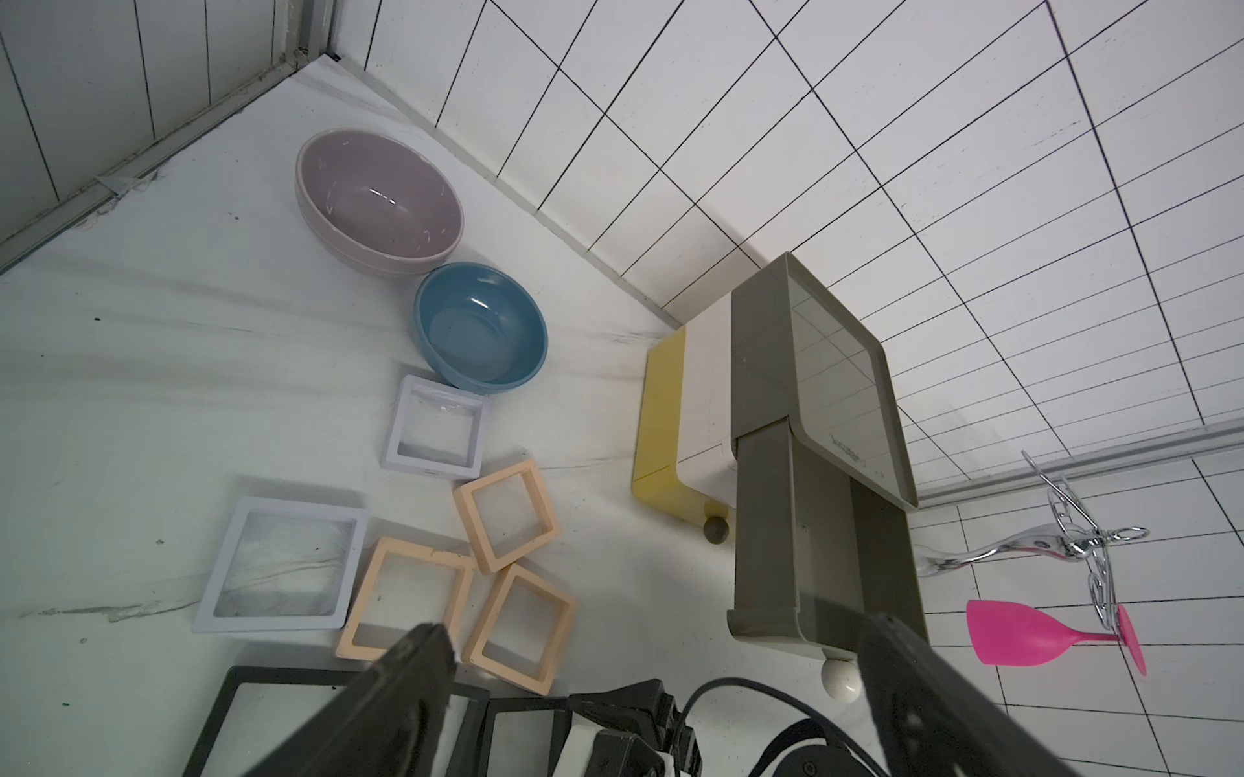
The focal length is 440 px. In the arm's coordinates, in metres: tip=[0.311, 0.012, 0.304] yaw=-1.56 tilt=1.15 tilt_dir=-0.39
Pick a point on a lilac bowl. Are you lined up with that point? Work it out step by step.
Lilac bowl: at (378, 203)
Spot straight below the gripper: (351, 655)
Offset right in the image ≈ -0.077 m (measured parallel to the ground, though from here the point appears right of the landing spot)
Offset up in the image ≈ 0.333 m
Image right, in the arm's axes = (cos(yaw), sin(yaw)) = (cos(-1.56), sin(-1.56)) = (0.011, -1.000)
Image up, in the arm's axes = (-sin(yaw), cos(yaw)) = (1.000, 0.011)
Move = offset right × image right + offset up × image up = -0.077 × (0.011, -1.000) + 0.333 × (1.000, 0.011) = (0.332, 0.081) m
Goal = tip + move = (0.311, 0.012) + (0.332, 0.081) = (0.643, 0.093) m
Length of the move = √(0.332² + 0.081²) = 0.342 m
Lined up (within 0.02 m)? 0.342 ≥ 0.02, so no
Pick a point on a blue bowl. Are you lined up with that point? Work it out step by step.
Blue bowl: at (481, 330)
Spot straight below the gripper: (351, 655)
Offset right in the image ≈ 0.038 m
Offset up in the image ≈ 0.259 m
Image right, in the arm's axes = (cos(yaw), sin(yaw)) = (cos(-1.56), sin(-1.56)) = (0.011, -1.000)
Image up, in the arm's axes = (-sin(yaw), cos(yaw)) = (1.000, 0.011)
Move = offset right × image right + offset up × image up = 0.038 × (0.011, -1.000) + 0.259 × (1.000, 0.011) = (0.259, -0.035) m
Goal = tip + move = (0.311, 0.012) + (0.259, -0.035) = (0.570, -0.023) m
Length of the move = √(0.259² + (-0.035)²) = 0.261 m
Lined up (within 0.02 m)? 0.261 ≥ 0.02, so no
